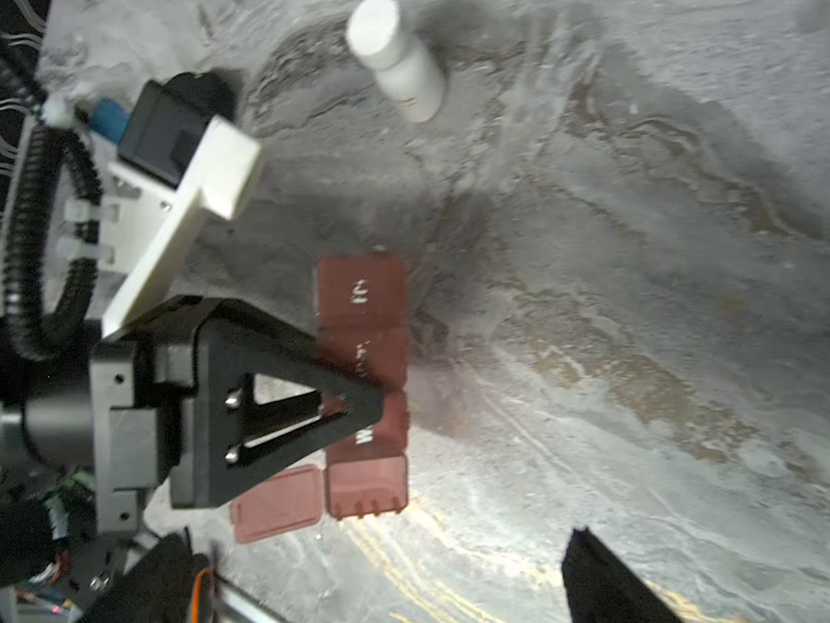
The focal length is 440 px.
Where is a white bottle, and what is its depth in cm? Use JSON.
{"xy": [398, 57], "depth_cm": 23.9}
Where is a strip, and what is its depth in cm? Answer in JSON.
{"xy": [362, 295], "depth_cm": 19.1}
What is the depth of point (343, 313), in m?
0.190
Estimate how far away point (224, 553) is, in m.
0.327
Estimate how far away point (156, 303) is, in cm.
18.0
